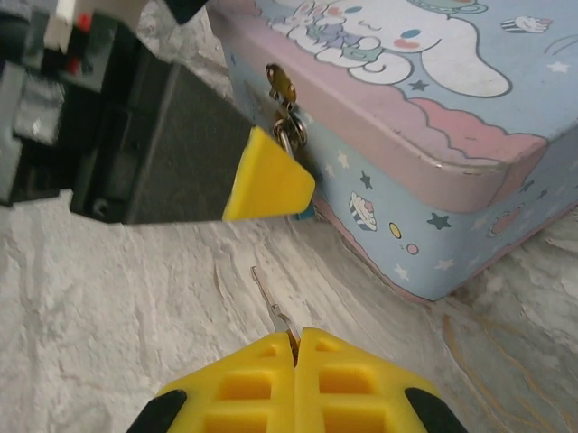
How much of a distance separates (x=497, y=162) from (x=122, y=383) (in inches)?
8.60

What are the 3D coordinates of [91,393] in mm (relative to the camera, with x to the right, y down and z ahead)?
(-117, 105, 206)

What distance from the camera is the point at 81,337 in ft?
0.75

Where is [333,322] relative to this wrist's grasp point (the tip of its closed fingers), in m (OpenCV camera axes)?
(0.021, 0.019, 0.086)

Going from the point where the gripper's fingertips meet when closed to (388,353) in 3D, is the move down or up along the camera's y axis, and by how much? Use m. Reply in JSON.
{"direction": "down", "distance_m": 0.028}

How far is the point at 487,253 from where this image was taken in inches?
5.19

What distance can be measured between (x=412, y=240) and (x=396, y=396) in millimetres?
66

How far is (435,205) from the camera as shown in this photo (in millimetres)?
96

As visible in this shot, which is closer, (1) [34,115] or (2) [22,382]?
(1) [34,115]

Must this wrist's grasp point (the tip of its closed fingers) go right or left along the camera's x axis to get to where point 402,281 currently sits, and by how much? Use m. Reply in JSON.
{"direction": "right", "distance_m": 0.043}

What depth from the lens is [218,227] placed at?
24.0 centimetres

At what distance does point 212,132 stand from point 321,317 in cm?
11.6

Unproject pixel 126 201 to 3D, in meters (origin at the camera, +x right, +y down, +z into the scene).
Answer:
(-0.049, -0.004, 0.106)

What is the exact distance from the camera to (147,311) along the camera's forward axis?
0.22m

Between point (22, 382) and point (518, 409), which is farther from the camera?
point (22, 382)

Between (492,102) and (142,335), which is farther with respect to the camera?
(142,335)

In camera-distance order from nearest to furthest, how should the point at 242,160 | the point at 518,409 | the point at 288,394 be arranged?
the point at 288,394, the point at 242,160, the point at 518,409

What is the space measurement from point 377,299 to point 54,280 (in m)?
0.24

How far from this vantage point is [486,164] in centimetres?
8.3

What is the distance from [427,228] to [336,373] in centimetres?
5.7

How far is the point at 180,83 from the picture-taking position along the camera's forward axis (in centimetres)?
10.0

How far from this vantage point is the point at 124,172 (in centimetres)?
10.4

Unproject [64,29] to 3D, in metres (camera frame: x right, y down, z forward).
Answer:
(-0.062, -0.051, 0.095)

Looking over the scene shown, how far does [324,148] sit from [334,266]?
80 millimetres

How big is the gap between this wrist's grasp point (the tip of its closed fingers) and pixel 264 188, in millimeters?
55

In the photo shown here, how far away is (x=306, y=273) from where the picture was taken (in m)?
0.20

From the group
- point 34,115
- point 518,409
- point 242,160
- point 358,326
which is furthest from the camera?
point 358,326
